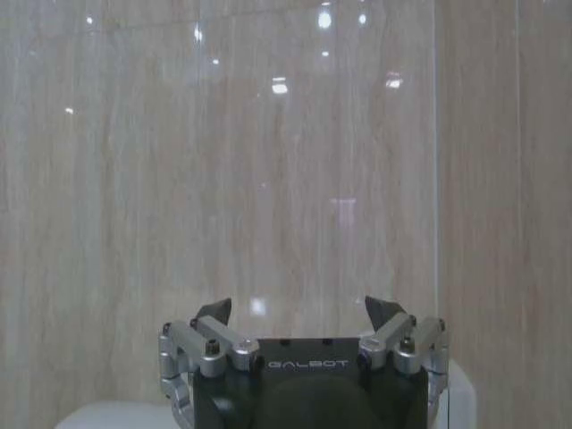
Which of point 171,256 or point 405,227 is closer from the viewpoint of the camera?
point 405,227

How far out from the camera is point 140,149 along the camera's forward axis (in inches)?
27.63

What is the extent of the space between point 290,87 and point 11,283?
0.808 meters

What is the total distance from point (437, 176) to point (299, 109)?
0.314m

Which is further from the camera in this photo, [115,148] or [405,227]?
[115,148]

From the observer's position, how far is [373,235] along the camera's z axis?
2.047 ft

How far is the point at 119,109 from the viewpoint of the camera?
71.8 cm

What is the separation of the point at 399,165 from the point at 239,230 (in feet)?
1.220

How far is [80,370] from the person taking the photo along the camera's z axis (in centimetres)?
71.4

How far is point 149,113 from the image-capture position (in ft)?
2.310

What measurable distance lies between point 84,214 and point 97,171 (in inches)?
3.52

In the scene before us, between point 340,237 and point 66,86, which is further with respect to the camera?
point 66,86

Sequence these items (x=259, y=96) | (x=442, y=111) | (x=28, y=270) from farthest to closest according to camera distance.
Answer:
(x=28, y=270) → (x=259, y=96) → (x=442, y=111)

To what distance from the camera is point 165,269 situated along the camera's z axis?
2.261ft

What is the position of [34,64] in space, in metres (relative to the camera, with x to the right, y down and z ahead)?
(-0.666, -0.300, 0.749)

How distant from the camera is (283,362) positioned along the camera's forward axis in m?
0.133

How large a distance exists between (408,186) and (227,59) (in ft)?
1.538

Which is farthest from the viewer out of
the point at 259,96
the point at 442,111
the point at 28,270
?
the point at 28,270

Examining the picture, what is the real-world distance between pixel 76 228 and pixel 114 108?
0.810 ft

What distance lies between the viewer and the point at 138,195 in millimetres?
700

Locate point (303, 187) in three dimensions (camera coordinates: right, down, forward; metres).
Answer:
(0.033, -0.052, 0.648)

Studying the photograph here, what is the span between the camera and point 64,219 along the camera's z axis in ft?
2.387

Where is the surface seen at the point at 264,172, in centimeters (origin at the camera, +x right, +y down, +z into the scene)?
(-5.4, -7.9, 65.9)
